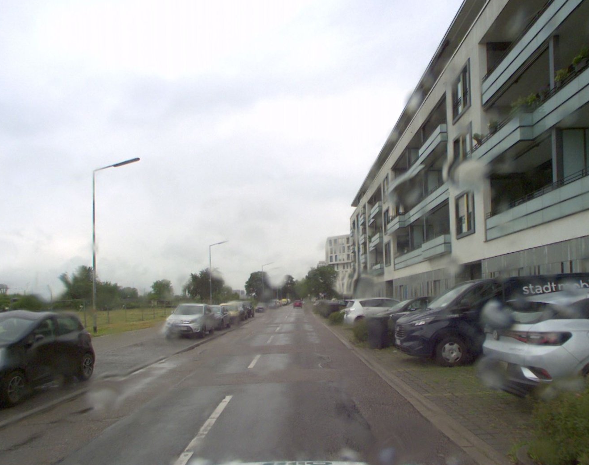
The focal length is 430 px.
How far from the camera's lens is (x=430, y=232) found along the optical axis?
128ft

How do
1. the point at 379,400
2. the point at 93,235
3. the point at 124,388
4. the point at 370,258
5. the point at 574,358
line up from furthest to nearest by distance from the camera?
the point at 370,258, the point at 93,235, the point at 124,388, the point at 379,400, the point at 574,358

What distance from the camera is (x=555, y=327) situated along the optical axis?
4.89 m

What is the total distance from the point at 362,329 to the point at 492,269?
1098cm

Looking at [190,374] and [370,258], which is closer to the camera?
[190,374]

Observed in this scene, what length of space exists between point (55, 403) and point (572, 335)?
25.4 ft

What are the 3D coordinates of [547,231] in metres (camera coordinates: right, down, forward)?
(9.96, 0.05, 17.40)

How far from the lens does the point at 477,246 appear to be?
24.0 metres

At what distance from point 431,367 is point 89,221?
18.4 metres

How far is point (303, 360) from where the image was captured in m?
10.7

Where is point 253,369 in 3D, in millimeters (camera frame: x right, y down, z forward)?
(-994, 3165, 9731)

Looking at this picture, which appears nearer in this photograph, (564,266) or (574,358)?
(574,358)

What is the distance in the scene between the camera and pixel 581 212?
15418 millimetres

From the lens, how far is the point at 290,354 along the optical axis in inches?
487

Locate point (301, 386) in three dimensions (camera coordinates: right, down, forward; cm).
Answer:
(11, 272, 741)

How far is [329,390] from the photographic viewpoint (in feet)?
23.2

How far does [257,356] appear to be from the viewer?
12.3 m

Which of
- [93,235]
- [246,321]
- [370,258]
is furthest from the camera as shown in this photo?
[370,258]

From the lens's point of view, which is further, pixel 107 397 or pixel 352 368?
pixel 352 368

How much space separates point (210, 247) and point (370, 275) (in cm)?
2236

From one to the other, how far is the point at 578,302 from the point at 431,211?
29218 millimetres

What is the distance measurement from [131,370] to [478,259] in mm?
19477

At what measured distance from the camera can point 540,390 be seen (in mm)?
3844
